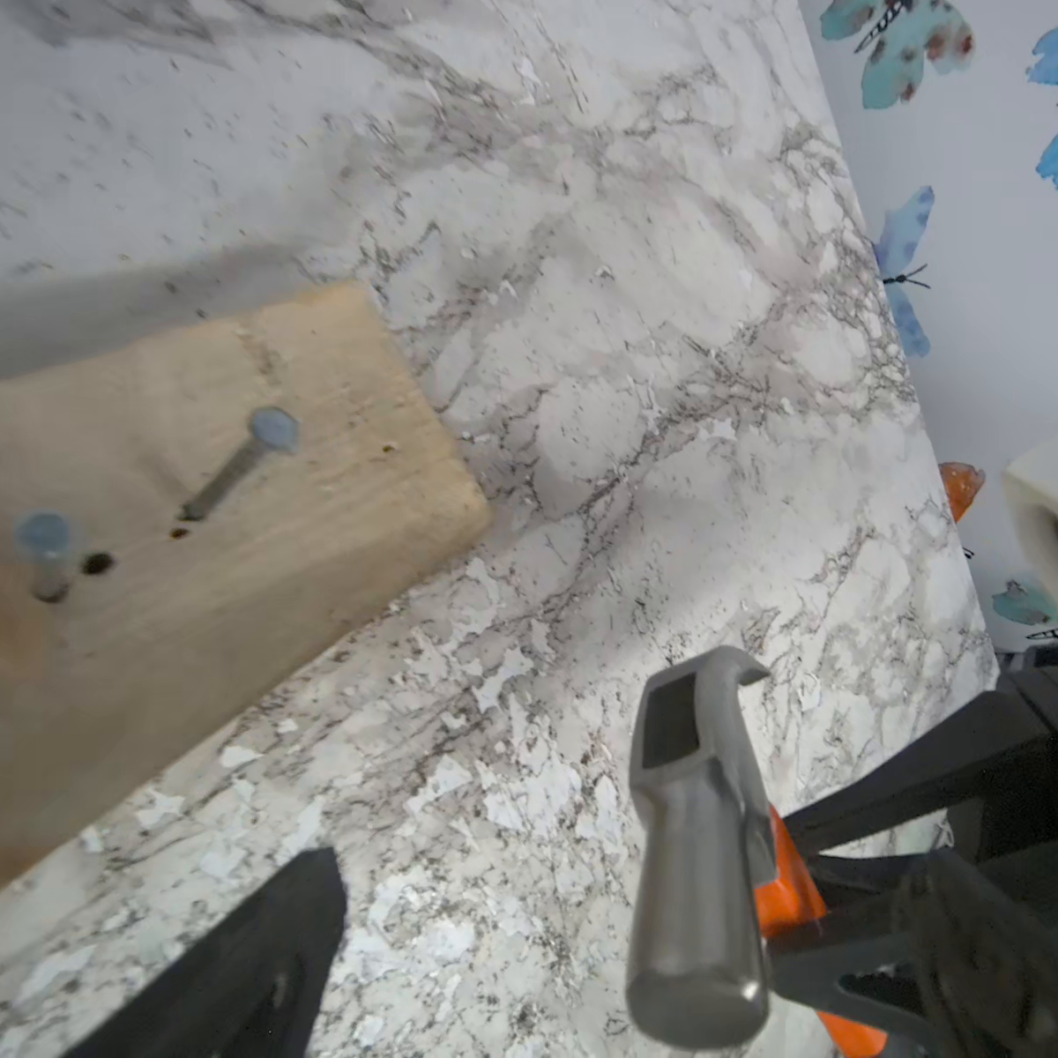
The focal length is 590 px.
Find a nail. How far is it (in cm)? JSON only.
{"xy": [44, 531], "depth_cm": 12.1}
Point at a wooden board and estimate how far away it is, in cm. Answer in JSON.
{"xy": [26, 707], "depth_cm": 11.6}
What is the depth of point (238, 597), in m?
0.142
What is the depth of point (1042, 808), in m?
0.143
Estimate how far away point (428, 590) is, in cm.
21.3
